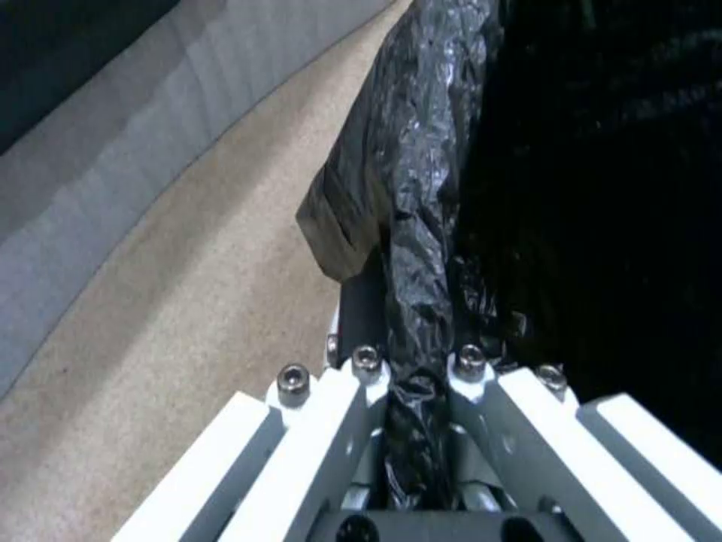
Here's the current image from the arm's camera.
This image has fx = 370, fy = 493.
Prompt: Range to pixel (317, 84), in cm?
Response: I'd say 59.9 centimetres.

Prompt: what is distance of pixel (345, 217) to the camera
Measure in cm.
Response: It's roughly 14.7 centimetres from the lens.

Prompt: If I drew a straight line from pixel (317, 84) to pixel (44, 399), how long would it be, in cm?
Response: They're about 48.1 centimetres apart.

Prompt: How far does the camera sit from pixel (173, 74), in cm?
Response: I'd say 44.6 centimetres.

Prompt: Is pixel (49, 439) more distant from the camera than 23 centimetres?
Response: yes

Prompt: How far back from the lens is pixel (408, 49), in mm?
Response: 120 millimetres or so.

